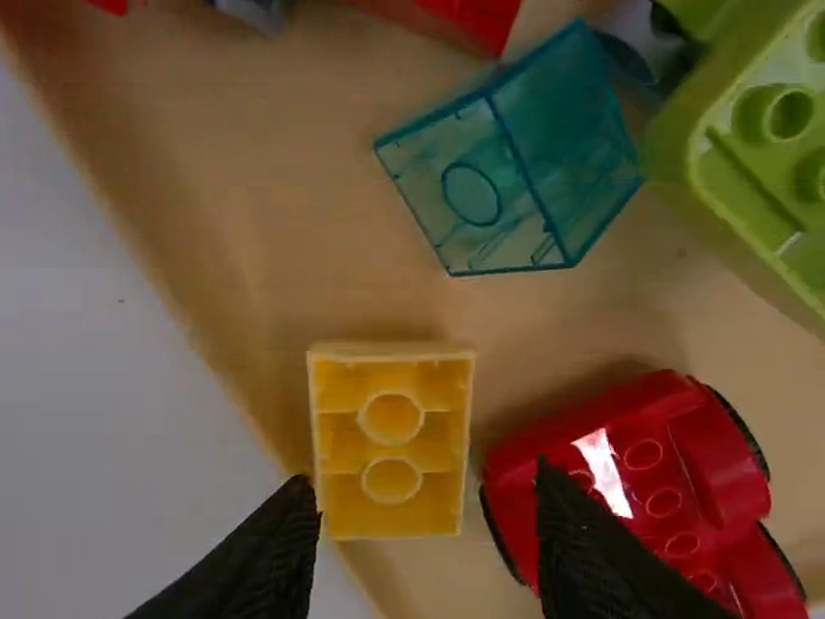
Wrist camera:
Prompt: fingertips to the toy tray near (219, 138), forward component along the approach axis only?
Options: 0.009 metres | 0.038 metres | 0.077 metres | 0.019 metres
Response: 0.038 metres

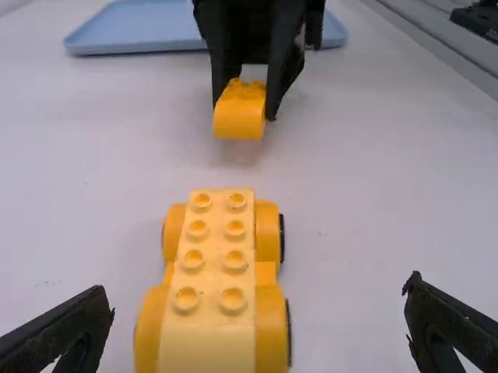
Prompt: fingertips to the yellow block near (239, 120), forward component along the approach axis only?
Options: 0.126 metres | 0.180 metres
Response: 0.126 metres

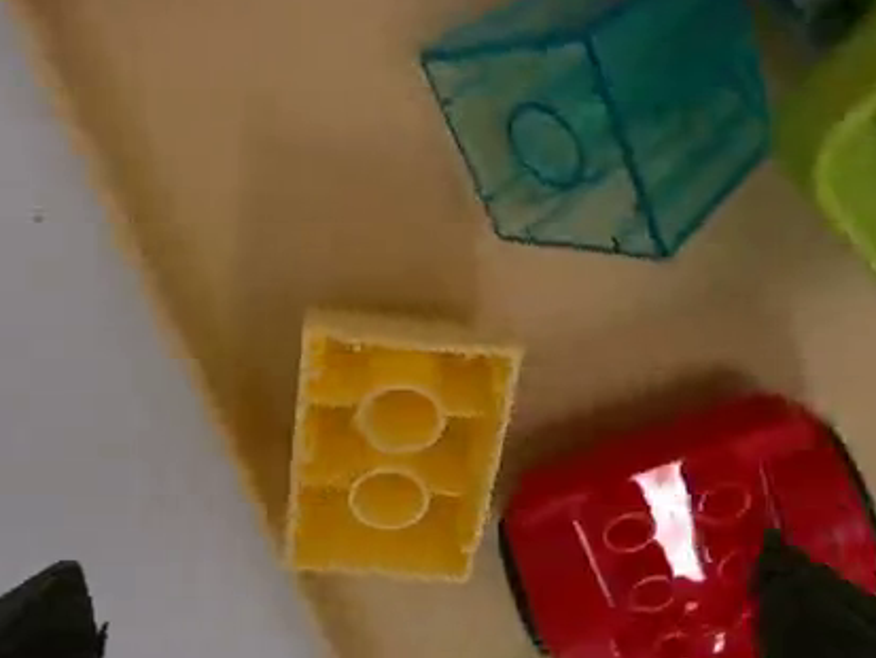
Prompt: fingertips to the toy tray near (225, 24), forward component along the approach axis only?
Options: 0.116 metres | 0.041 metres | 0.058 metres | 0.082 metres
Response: 0.058 metres

